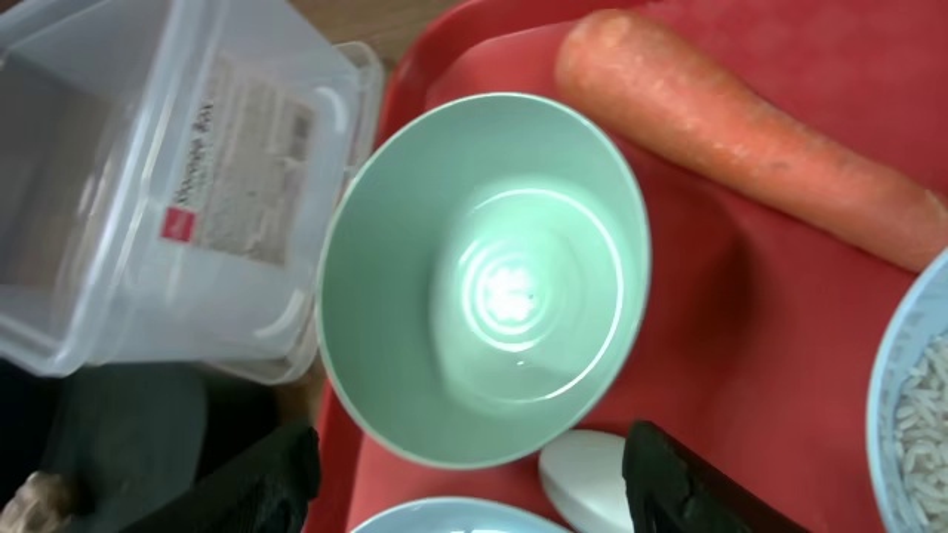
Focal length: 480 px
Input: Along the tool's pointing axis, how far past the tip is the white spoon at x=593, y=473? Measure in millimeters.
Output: 39
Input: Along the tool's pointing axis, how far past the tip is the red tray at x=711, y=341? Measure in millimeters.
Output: 58
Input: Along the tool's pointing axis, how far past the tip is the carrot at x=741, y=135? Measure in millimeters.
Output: 70
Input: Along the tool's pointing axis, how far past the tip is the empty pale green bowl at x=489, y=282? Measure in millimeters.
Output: 102
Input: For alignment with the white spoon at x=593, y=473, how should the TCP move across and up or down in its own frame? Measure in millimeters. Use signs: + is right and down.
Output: 39, 52
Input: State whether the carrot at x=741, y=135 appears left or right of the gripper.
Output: right
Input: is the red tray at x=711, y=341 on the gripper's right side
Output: yes
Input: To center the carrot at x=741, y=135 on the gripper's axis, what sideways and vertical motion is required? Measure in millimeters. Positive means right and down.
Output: 78, -48
